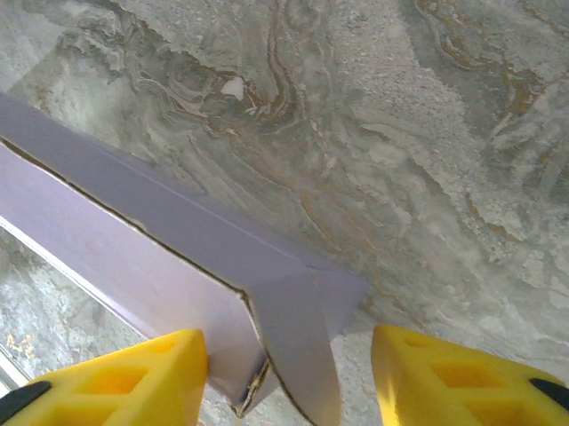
Query: I need to know: is the point at (149,73) nearer the camera than the point at (473,316) is?
Result: no
Query: Less than 47 cm between the lens and the point at (506,169)?
Result: yes
Query: Let me know the depth of the point at (386,80). Report lengths in cm. Tell me briefly.
Result: Roughly 24.0 cm.
Query: Quick one: depth of the point at (252,177), in cm? Tell me briefly.
Result: It's 25.9 cm away.
Query: From the point at (386,80), how far is the point at (473,199), in cm? Tell me briefly.
Result: Approximately 10.0 cm.
Query: How far into the scene is the point at (425,177), counting from the camera, in cm? Tell me briefly.
Result: The depth is 22.0 cm.
